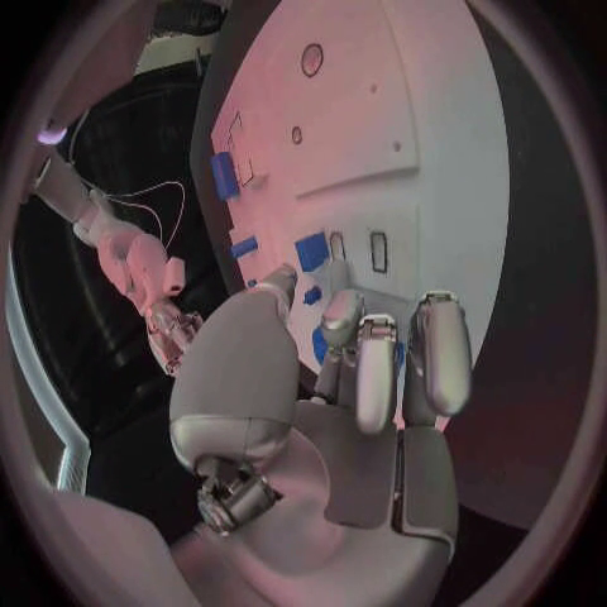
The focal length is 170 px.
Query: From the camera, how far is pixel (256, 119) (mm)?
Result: Close to 132 mm.
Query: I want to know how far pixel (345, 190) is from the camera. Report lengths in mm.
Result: It's about 114 mm away.
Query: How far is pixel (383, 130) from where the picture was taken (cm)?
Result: Depth: 7 cm.
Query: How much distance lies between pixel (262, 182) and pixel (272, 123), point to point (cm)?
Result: Approximately 7 cm.
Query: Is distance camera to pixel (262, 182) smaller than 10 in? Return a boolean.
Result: true
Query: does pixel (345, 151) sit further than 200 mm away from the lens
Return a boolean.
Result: false
